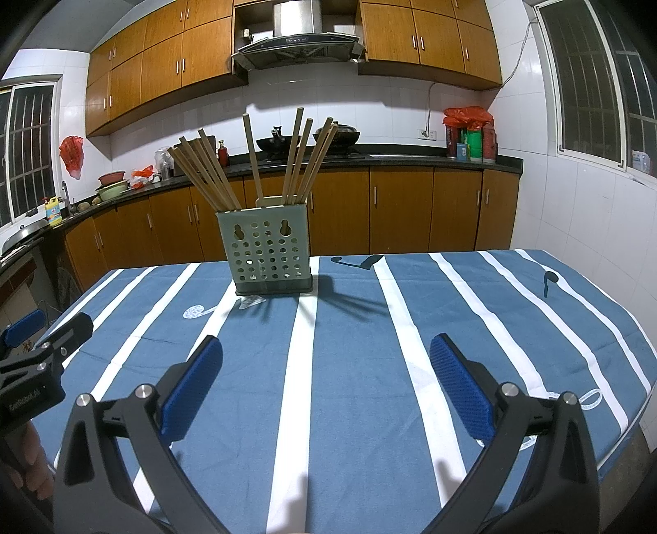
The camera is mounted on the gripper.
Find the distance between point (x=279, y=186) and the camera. From the lens, point (x=279, y=186) is about 1.428 meters away.
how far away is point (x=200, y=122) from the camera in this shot Relative to the camera, point (x=200, y=122) sits at a depth of 1.689 meters.
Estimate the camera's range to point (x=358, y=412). In camera coordinates, point (x=358, y=412) has a depth of 0.206 meters.
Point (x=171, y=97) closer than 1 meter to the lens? No
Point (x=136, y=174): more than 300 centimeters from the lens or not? No
